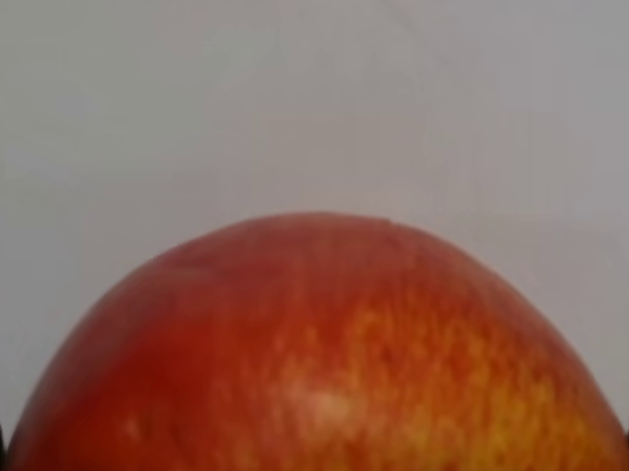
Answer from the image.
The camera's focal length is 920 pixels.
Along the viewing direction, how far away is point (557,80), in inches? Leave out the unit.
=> 5.6
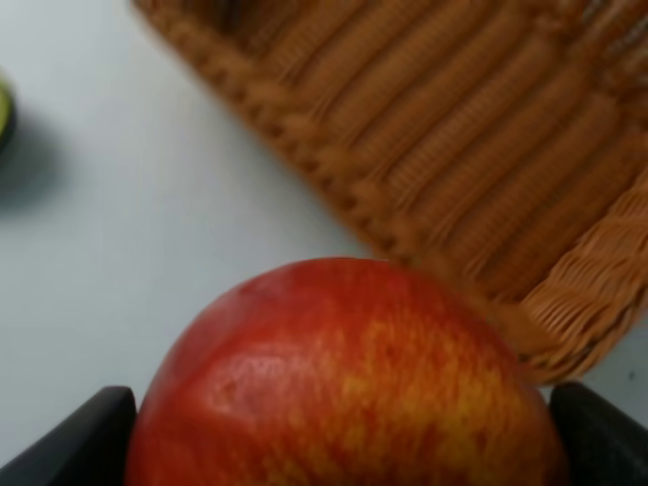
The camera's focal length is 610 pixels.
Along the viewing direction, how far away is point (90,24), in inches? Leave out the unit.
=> 13.8
